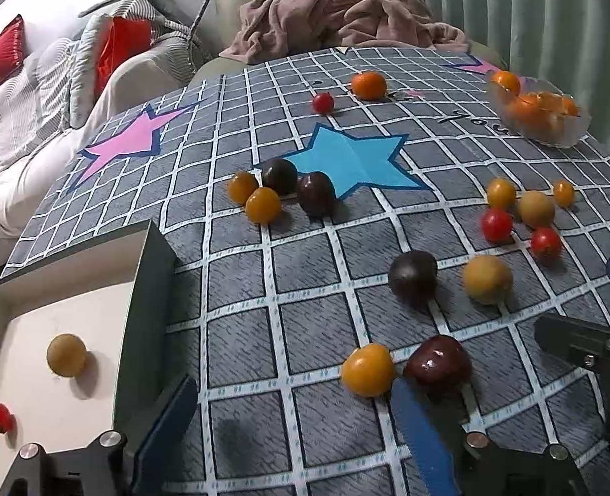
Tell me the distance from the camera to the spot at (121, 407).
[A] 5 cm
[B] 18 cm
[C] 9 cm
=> C
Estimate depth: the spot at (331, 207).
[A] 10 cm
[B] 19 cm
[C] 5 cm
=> B
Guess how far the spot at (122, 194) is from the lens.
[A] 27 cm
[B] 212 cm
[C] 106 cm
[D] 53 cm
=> A
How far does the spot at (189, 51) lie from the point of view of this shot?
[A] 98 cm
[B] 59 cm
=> A
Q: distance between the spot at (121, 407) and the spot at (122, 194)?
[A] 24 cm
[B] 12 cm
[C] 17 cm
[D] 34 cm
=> A
